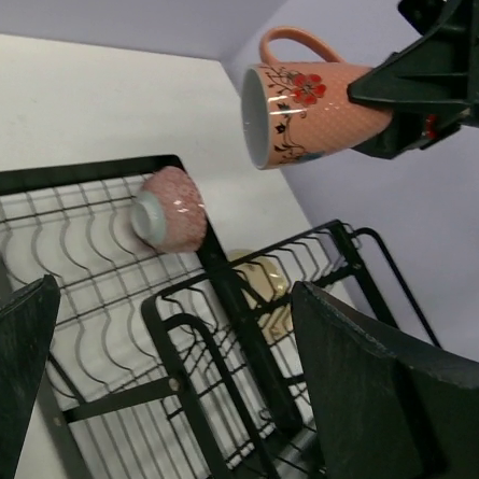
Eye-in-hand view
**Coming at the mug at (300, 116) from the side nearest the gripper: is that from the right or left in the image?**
Left

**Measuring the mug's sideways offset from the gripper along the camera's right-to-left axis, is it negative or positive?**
Negative

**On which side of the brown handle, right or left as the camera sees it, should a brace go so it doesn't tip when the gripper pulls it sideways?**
Left

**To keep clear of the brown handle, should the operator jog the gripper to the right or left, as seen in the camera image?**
Left

